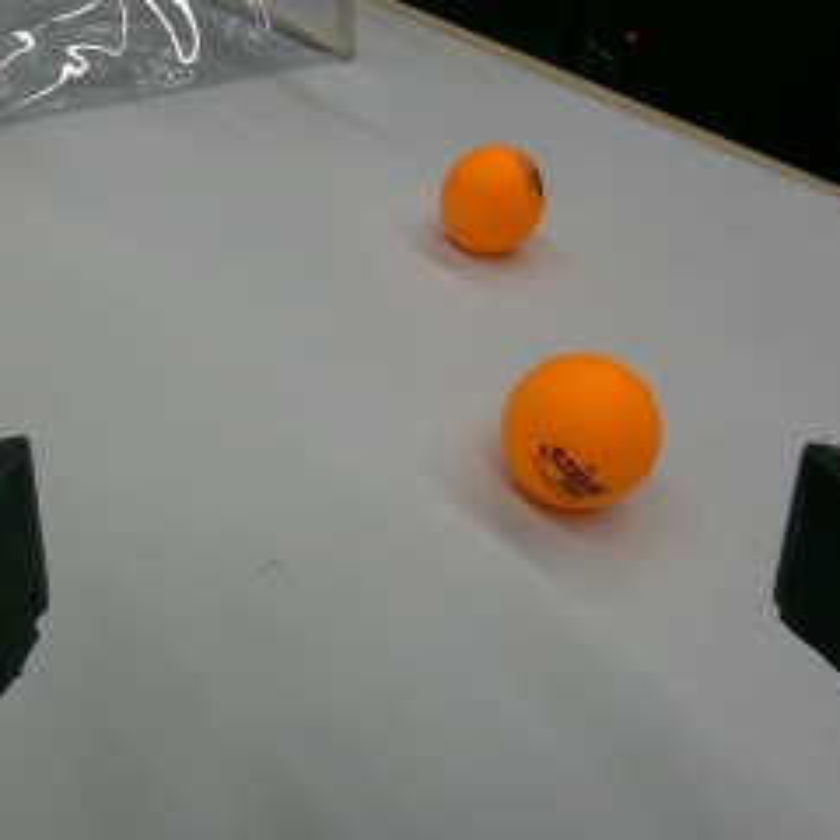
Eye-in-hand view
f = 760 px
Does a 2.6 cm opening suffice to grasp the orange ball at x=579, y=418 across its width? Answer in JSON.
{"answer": false}

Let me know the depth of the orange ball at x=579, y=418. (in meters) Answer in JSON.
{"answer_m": 0.181}

